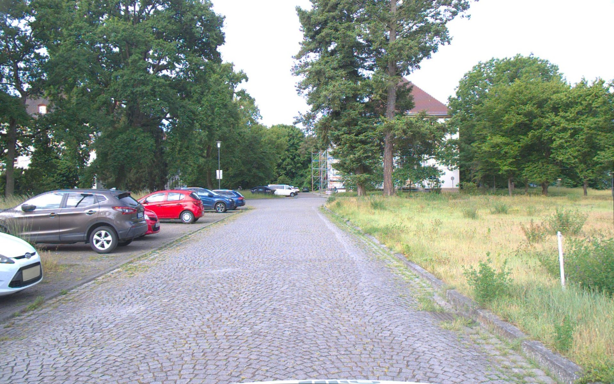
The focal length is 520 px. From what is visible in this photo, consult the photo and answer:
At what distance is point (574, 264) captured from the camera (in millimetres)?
7087

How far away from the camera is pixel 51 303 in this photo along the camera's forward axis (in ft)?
25.7

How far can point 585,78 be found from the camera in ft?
149

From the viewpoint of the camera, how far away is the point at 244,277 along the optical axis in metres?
8.97

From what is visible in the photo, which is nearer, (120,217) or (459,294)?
(459,294)

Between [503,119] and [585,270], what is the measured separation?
46062 millimetres

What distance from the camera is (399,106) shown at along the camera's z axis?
155 feet

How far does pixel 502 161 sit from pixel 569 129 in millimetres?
6982

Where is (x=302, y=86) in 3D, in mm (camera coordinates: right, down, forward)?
(-869, -8452, 44635)

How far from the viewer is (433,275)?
29.0 ft

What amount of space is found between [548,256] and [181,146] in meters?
48.5

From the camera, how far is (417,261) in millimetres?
10317

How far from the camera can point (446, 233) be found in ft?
51.5

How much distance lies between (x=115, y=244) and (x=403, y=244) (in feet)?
24.0

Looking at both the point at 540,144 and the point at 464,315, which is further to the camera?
the point at 540,144

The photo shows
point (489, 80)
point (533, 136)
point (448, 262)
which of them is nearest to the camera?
point (448, 262)

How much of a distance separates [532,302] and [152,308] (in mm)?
4886

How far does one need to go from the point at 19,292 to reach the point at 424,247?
795 cm

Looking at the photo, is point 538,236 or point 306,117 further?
point 306,117

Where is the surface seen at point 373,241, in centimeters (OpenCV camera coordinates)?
(181, 147, 1515)

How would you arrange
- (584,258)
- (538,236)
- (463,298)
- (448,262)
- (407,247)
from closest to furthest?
(584,258)
(463,298)
(448,262)
(407,247)
(538,236)

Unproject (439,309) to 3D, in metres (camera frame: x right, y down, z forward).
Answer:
(1.73, 1.55, 7.00)

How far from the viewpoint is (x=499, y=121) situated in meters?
52.0
